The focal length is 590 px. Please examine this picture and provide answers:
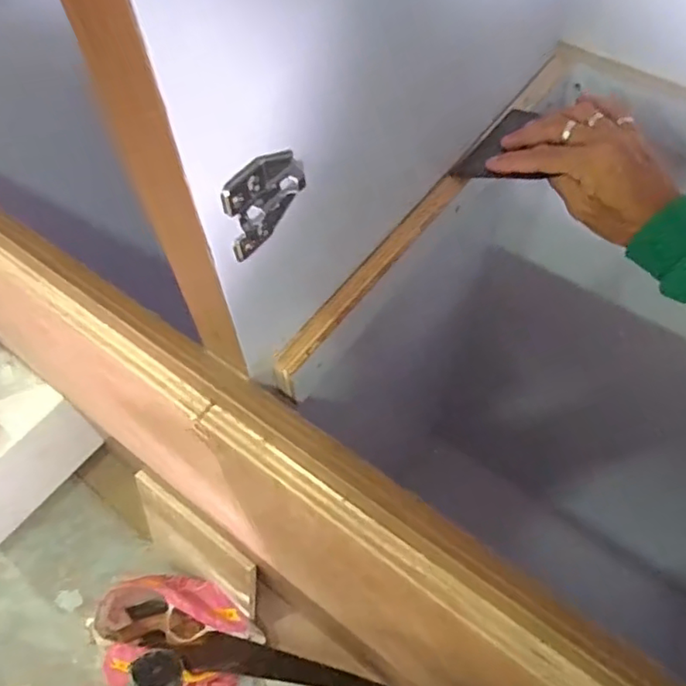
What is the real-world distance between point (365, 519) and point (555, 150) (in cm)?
31.5

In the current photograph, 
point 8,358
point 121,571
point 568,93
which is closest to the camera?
point 568,93

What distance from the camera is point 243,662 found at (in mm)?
1201

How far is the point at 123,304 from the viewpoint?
43.0 centimetres

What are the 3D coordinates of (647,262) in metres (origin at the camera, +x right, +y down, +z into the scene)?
(0.234, -0.062, 0.450)

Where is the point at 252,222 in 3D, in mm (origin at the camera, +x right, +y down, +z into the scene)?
(-47, -62, 301)

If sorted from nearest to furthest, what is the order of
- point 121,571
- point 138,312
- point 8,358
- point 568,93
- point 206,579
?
point 138,312
point 568,93
point 8,358
point 206,579
point 121,571

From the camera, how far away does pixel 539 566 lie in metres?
1.158

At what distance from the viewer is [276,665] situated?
1.223 meters

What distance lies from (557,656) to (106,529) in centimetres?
137.0

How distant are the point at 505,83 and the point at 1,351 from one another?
0.995 meters

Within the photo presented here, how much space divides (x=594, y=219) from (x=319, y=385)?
78.3 centimetres

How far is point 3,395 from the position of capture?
107.5 cm

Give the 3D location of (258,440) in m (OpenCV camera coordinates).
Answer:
(-0.059, 0.068, 0.407)

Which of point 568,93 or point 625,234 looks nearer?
point 625,234

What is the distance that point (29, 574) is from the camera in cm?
130.7

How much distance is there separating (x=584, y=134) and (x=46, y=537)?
55.24 inches

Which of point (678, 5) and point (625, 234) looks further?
point (678, 5)

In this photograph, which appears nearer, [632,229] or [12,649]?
[632,229]

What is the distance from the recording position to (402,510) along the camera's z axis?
0.350 meters

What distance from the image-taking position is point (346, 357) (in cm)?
118.9

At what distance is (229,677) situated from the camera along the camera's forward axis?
1134 mm

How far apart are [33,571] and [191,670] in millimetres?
466
